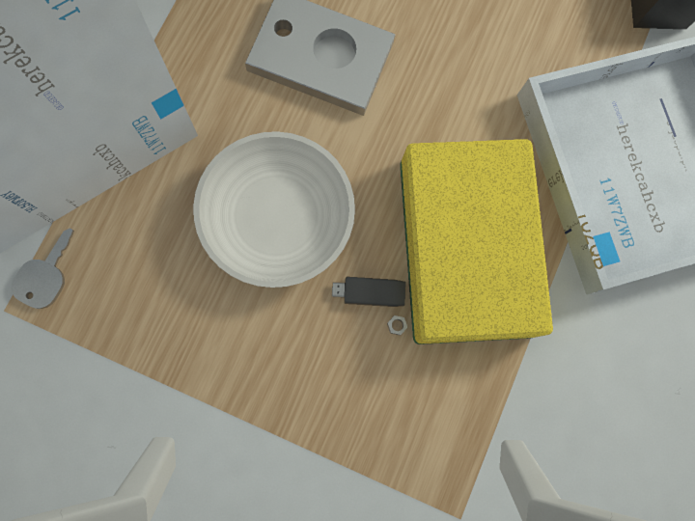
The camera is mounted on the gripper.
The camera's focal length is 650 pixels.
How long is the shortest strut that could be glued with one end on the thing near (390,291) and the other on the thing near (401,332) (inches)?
0.2 inches.

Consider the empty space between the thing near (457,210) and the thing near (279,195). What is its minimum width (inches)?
1.2 inches.

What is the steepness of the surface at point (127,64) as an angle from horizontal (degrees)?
90°.

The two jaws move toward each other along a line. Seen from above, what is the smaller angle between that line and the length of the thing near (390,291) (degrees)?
3°.

